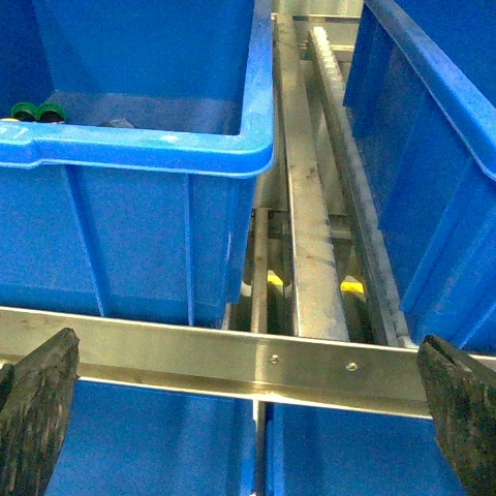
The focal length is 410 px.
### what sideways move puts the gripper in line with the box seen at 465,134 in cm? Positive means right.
+13.5

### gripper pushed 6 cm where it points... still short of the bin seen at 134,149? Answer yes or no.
yes

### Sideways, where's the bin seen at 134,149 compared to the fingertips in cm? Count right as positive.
-4.3

